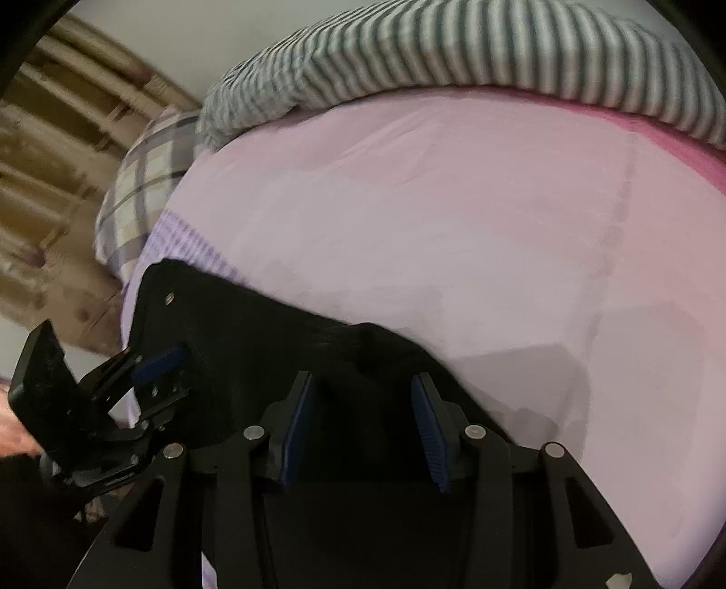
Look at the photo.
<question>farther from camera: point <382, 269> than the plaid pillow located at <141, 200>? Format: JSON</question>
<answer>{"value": false}</answer>
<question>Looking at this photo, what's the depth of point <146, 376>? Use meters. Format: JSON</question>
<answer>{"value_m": 0.174}</answer>
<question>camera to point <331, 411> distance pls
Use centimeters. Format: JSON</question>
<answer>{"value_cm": 13.4}</answer>
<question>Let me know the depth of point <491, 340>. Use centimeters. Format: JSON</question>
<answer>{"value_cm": 13.2}</answer>
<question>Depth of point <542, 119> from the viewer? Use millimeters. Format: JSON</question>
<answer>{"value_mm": 146}</answer>
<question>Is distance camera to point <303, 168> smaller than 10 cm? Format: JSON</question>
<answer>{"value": false}</answer>
